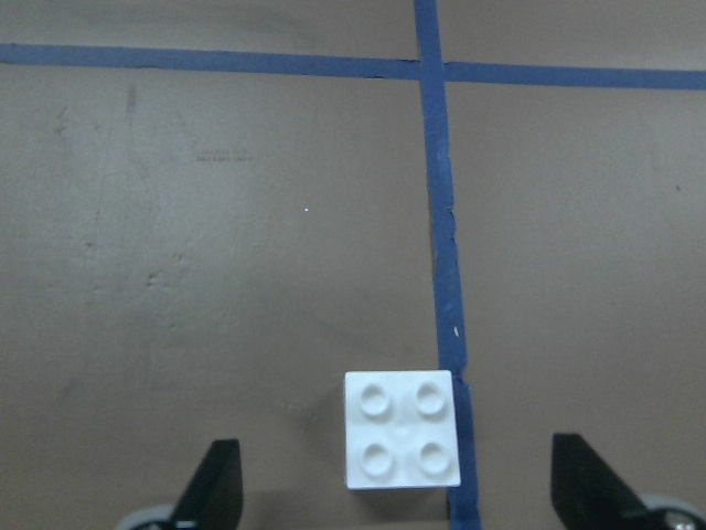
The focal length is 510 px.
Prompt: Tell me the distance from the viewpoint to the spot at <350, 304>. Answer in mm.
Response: 181 mm

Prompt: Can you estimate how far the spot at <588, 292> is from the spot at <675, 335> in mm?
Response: 34 mm

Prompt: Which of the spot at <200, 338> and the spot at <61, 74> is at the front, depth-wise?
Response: The spot at <200, 338>

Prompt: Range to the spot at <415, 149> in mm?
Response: 203 mm

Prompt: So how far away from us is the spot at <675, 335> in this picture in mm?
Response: 186 mm

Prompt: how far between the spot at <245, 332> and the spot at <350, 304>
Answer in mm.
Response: 37 mm

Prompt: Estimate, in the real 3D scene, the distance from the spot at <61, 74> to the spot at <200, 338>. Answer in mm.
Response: 123 mm

